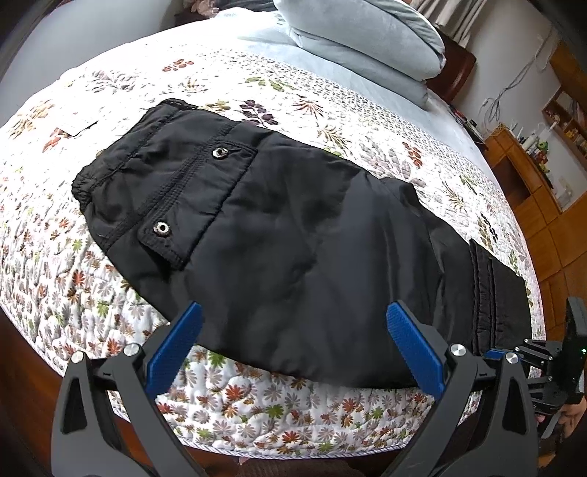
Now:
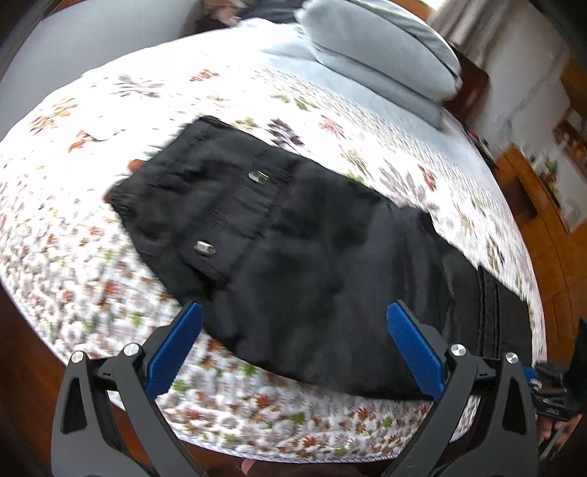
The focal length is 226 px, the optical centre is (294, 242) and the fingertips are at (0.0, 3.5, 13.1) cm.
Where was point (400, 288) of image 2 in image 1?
[382, 265]
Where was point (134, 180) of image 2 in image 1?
[95, 166]
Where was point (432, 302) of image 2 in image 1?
[419, 281]
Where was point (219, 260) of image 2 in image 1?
[177, 240]
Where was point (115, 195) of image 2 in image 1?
[76, 182]
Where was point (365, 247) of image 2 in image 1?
[340, 220]
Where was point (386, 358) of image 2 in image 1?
[369, 342]
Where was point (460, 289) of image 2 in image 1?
[452, 269]
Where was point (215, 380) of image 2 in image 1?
[182, 371]
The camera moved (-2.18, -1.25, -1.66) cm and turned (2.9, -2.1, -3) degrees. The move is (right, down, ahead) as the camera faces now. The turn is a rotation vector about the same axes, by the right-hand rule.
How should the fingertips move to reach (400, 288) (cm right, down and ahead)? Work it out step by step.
Same point in image 1: (382, 265)
Lens distortion: small
Corrected for the turn = (382, 265) rotated by (-2.9, 2.1, 3) degrees = (391, 282)
Parallax in x = 391 − 400 = -9 px, too small to triangulate
Depth ≈ 21.1 cm
Right of the camera ≈ 10.9 cm
Down from the camera ≈ 4.7 cm
Offset = (right, down, depth) − fingertips = (10.9, 4.7, 21.1) − (0.0, 3.5, 13.1) = (10.9, 1.2, 8.0) cm
Is that point where the fingertips would close? no
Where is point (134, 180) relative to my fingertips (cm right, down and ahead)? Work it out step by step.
Same point in image 1: (95, 166)
Lens distortion: too large to triangulate
Depth ≈ 15.5 cm
Right of the camera ≈ -13.8 cm
Down from the camera ≈ -5.4 cm
Offset = (right, down, depth) − fingertips = (-13.8, -5.4, 15.5) − (0.0, 3.5, 13.1) = (-13.8, -8.9, 2.4) cm
Is that point where the fingertips would close? no
